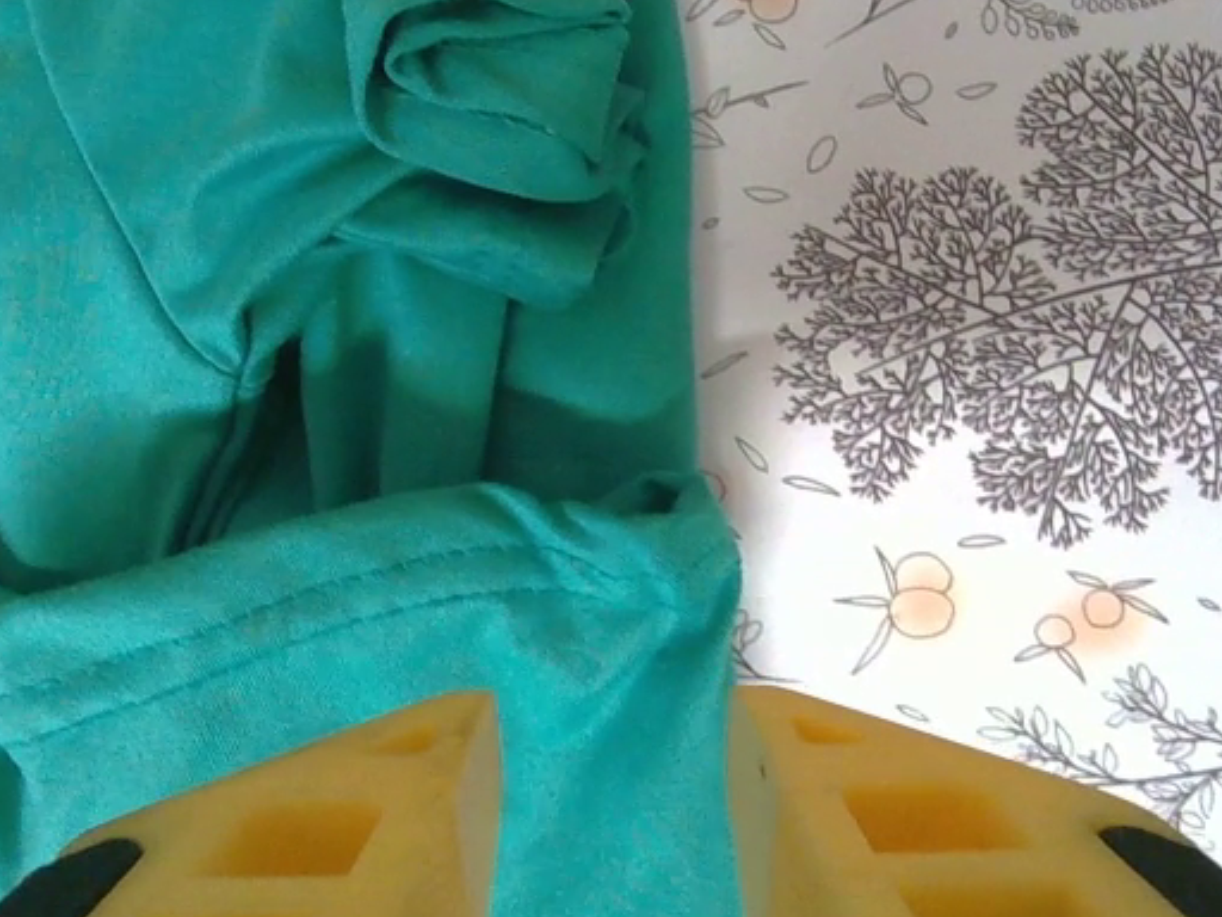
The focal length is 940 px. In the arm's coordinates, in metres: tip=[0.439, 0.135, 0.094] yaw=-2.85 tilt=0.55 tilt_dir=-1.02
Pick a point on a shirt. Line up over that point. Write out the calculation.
Shirt: at (619, 550)
Where the gripper would land: (662, 634)
Offset right in the picture ~ -0.005 m
Offset up in the picture ~ 0.014 m
Picture right, in the arm's axes = (cos(yaw), sin(yaw)) = (cos(-2.85), sin(-2.85)) = (-0.958, -0.287)
Picture up, in the arm's axes = (-sin(yaw), cos(yaw)) = (0.287, -0.958)
Move = offset right * picture right + offset up * picture up = -0.005 * (-0.958, -0.287) + 0.014 * (0.287, -0.958) = (0.009, -0.012) m
New position = tip + move = (0.439, 0.135) + (0.009, -0.012) = (0.448, 0.123) m
Length of the move = sqrt(0.009**2 + (-0.012)**2) = 0.015 m
Lined up to begin with (within 0.02 m)? 0.015 < 0.02, so yes
